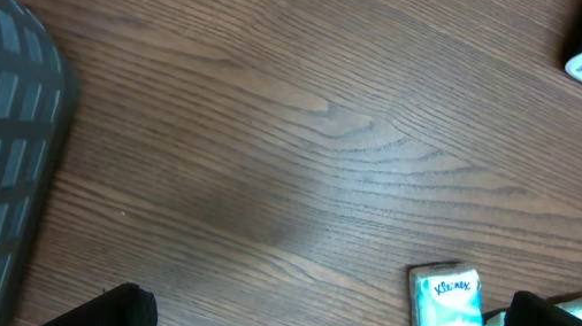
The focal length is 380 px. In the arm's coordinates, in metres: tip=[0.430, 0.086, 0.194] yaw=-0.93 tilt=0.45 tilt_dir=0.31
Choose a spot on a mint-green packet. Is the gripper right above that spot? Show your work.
Mint-green packet: pixel (444, 284)
Where the gripper would land: (286, 211)
Offset right in the image ≈ 0.119 m
Offset up in the image ≈ -0.054 m
Image right, in the arm's axes = (cos(yaw), sin(yaw)) = (cos(-0.93), sin(-0.93)) = (0.598, -0.802)
Image up, in the arm's axes = (-sin(yaw), cos(yaw)) = (0.802, 0.598)
Move = offset right × image right + offset up × image up = 0.119 × (0.598, -0.802) + (-0.054) × (0.802, 0.598) = (0.028, -0.128) m
Target = tip + move = (0.430, 0.086) + (0.028, -0.128) = (0.458, -0.042) m
Length of the move = √(0.028² + (-0.128)²) = 0.131 m
Lined up (within 0.02 m)? 0.131 ≥ 0.02, so no
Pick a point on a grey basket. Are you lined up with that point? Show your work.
Grey basket: pixel (17, 94)
Where the gripper would land: (286, 211)
Offset right in the image ≈ -0.139 m
Offset up in the image ≈ 0.071 m
Image right, in the arm's axes = (cos(yaw), sin(yaw)) = (cos(-0.93), sin(-0.93)) = (0.598, -0.802)
Image up, in the arm's axes = (-sin(yaw), cos(yaw)) = (0.802, 0.598)
Move = offset right × image right + offset up × image up = -0.139 × (0.598, -0.802) + 0.071 × (0.802, 0.598) = (-0.026, 0.154) m
Target = tip + move = (0.430, 0.086) + (-0.026, 0.154) = (0.404, 0.240) m
Length of the move = √((-0.026)² + 0.154²) = 0.156 m
Lined up (within 0.02 m)? 0.156 ≥ 0.02, so no
